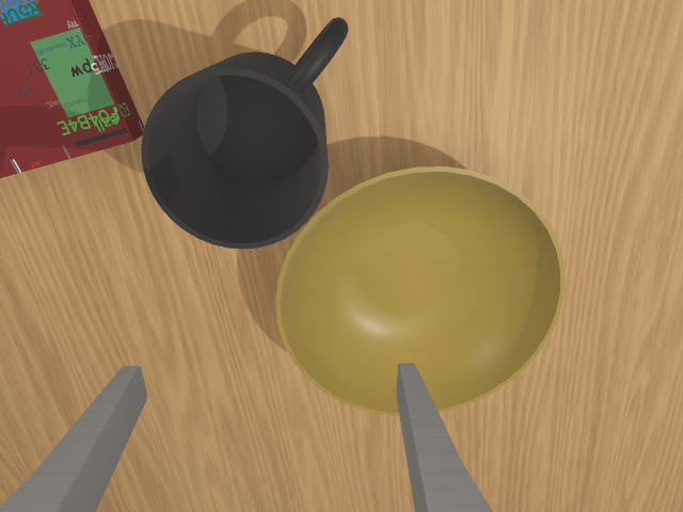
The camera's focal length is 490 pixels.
In the left-right direction, the bowl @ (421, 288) is displaced from the claw by 0.08 m right.
Compared with the fingertips, the mug sits off to the side by 0.04 m left.
Lining my fingers up with pixel (461, 95) takes a sideways move of 0.10 m right.
